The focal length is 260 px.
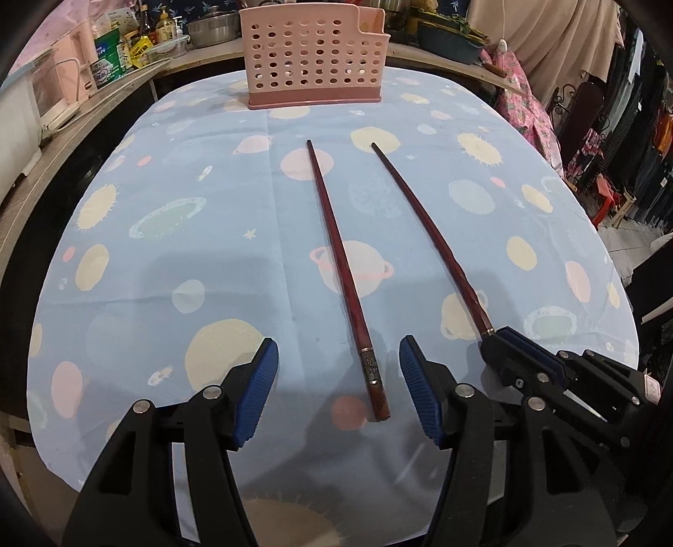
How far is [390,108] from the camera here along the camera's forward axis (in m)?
0.292

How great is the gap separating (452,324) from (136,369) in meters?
0.201

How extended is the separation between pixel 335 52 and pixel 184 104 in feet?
0.863

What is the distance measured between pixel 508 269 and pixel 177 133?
39.1 centimetres

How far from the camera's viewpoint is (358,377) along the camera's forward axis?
0.423 feet

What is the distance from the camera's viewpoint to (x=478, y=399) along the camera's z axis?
68mm

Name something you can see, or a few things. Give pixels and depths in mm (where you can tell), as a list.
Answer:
- pink perforated utensil holder [313,58]: 233 mm
- blue planet-print tablecloth [210,261]: 159 mm
- wooden counter [105,105]

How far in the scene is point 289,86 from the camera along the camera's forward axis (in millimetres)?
262

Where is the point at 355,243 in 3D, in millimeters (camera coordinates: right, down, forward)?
(12, -20, 172)

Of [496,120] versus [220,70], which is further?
[220,70]

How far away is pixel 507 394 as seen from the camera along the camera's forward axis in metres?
0.123

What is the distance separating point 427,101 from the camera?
32.6cm

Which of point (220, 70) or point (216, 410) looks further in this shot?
point (220, 70)

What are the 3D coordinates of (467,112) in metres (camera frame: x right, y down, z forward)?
(0.216, -0.265, 0.327)

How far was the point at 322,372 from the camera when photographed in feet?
0.426

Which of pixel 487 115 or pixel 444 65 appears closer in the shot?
pixel 487 115

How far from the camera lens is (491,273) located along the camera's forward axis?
0.168 m

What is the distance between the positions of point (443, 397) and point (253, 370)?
69 millimetres
